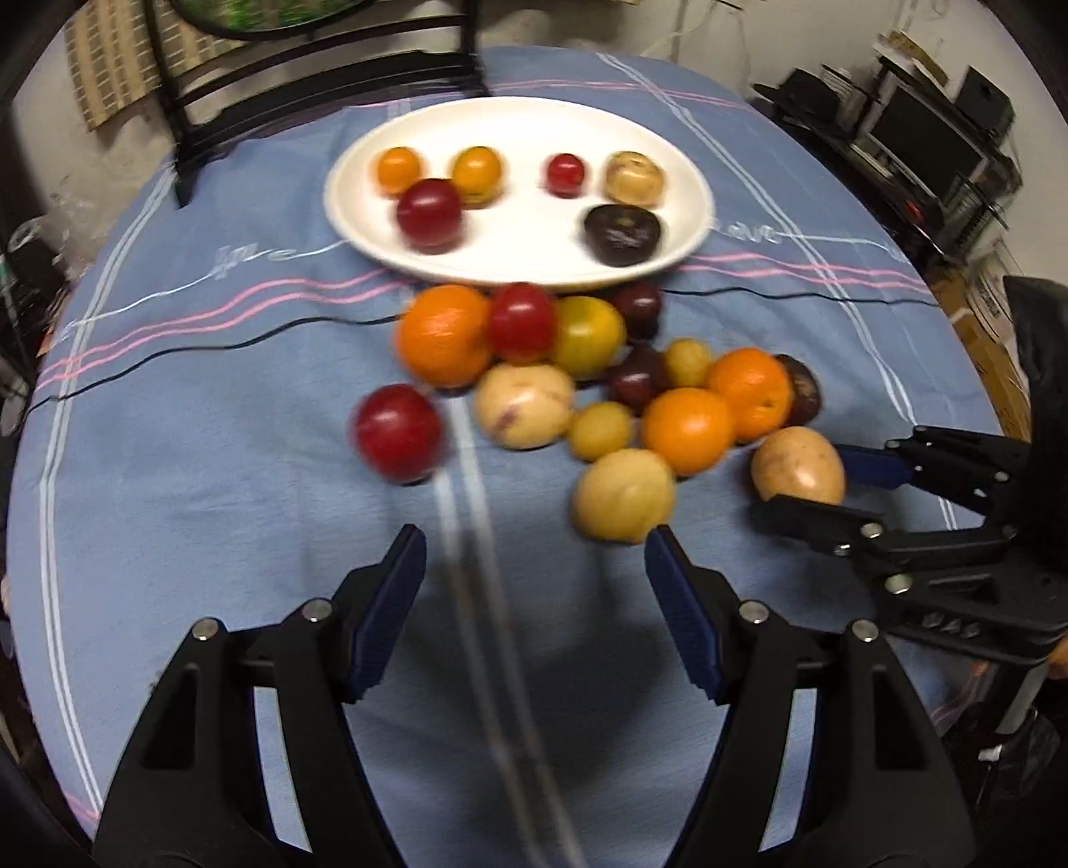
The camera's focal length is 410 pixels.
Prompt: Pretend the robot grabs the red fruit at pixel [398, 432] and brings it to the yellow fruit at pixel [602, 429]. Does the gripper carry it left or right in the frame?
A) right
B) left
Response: A

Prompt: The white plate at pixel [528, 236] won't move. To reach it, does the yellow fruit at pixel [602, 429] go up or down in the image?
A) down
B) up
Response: B

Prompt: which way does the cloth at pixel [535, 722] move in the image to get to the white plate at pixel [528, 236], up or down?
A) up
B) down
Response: A

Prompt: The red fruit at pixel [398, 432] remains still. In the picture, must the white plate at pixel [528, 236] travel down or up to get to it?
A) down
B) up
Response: A

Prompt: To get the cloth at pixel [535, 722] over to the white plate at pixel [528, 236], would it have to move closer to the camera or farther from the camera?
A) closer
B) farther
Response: B

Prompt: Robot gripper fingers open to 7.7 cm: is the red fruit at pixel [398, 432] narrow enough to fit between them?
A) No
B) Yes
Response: B

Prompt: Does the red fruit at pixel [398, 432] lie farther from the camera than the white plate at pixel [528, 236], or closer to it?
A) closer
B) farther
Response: A

